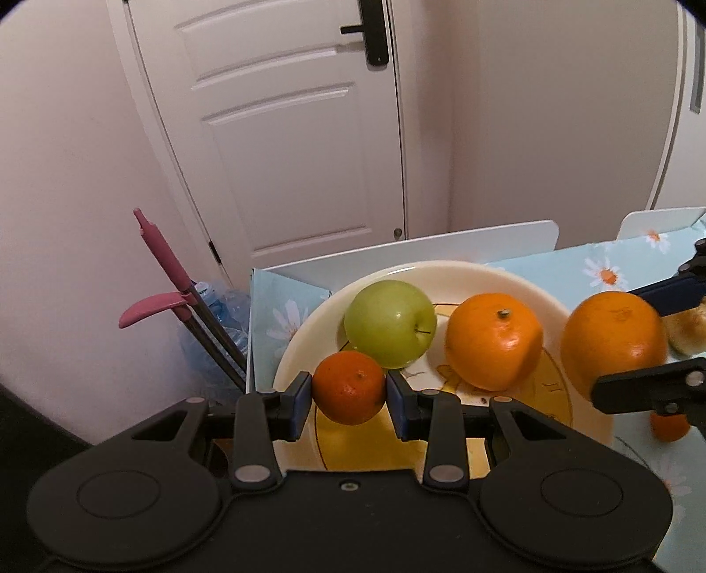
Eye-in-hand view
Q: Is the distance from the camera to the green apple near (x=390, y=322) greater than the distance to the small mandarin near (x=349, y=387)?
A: Yes.
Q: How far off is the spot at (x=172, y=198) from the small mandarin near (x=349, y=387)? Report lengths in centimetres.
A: 114.5
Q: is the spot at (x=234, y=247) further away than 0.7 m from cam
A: Yes.
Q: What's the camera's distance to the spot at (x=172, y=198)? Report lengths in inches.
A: 39.5
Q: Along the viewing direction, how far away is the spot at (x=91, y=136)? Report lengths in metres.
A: 0.543
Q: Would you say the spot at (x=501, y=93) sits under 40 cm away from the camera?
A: No.
